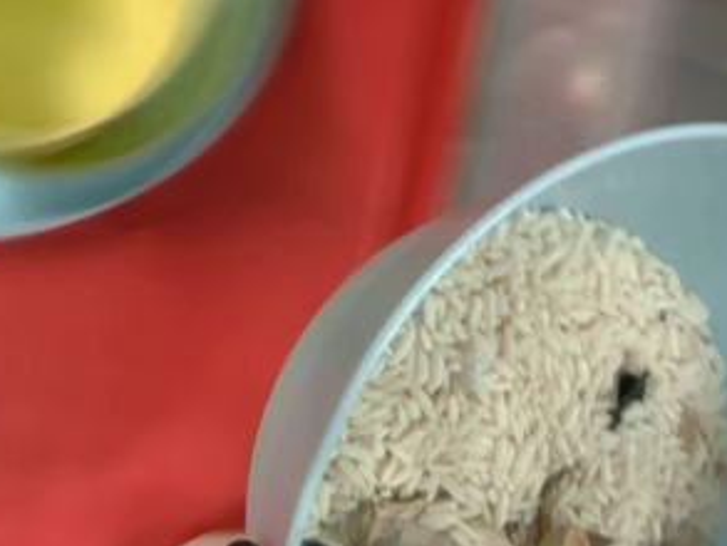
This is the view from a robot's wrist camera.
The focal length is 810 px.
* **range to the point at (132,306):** 23.9 cm.
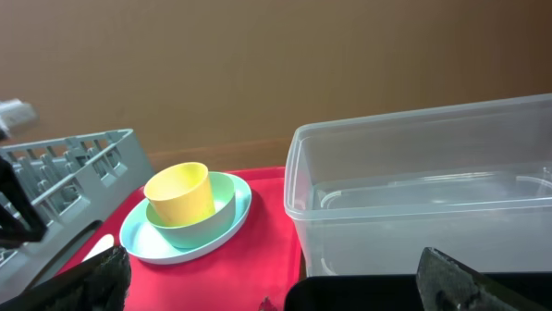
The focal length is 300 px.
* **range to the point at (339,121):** 38.7 cm.
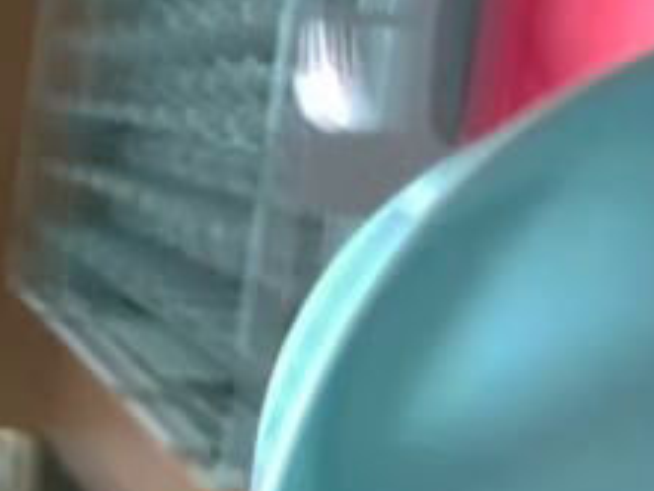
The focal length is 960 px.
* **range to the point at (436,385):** 12.7 cm.
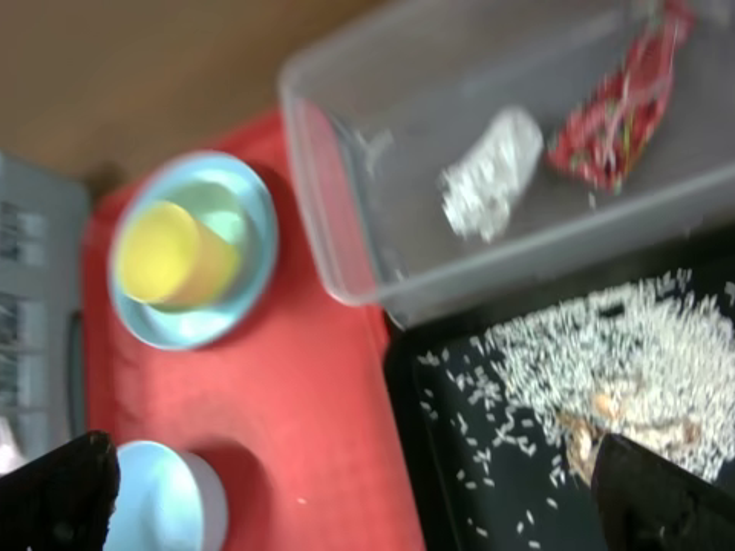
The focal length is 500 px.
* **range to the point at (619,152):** 33.3 cm.
